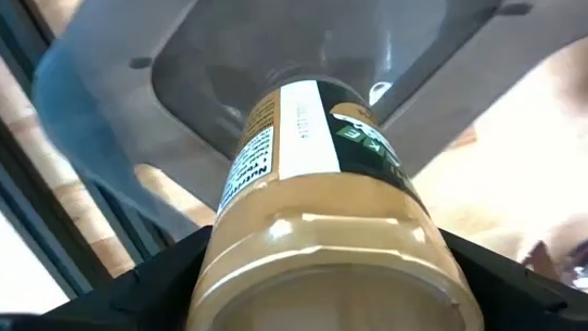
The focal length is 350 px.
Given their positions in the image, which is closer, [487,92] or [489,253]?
[489,253]

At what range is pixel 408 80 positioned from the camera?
7.91 inches

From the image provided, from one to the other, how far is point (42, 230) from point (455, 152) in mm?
256

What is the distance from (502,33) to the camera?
0.195 m

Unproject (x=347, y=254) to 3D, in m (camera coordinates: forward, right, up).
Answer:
(0.060, 0.009, -0.015)

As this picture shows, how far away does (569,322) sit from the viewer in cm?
5.4

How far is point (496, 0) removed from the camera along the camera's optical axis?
188 millimetres

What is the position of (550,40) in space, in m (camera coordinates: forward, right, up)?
(0.197, 0.140, 0.068)

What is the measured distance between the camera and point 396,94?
0.203 metres

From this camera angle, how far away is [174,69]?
19.5 cm

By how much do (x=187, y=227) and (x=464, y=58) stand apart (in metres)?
0.196

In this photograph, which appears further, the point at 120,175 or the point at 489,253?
the point at 120,175

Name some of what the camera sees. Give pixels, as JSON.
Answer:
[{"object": "jar", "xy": [308, 195]}]

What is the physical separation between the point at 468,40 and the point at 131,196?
0.214m

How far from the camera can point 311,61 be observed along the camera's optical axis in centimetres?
19.6

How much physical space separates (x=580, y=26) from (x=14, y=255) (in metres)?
0.373

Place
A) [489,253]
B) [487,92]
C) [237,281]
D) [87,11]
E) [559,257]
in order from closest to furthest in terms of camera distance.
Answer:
[237,281], [489,253], [87,11], [487,92], [559,257]

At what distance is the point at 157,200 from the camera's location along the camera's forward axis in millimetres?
222
